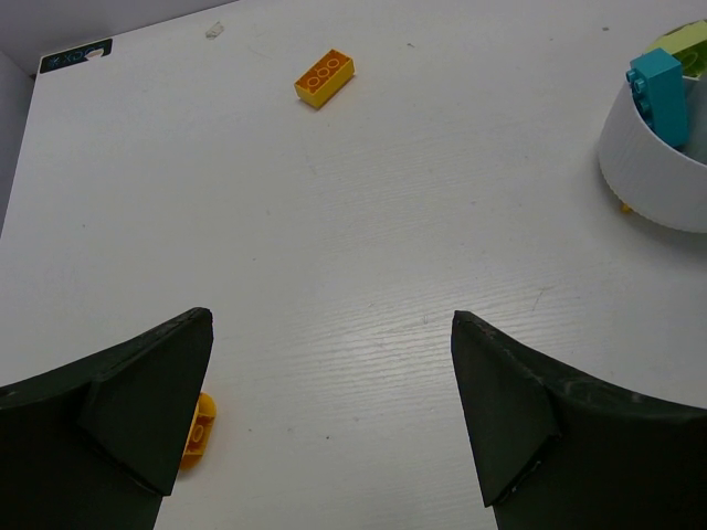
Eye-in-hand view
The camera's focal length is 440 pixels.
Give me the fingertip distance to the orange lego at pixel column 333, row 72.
0.41 meters
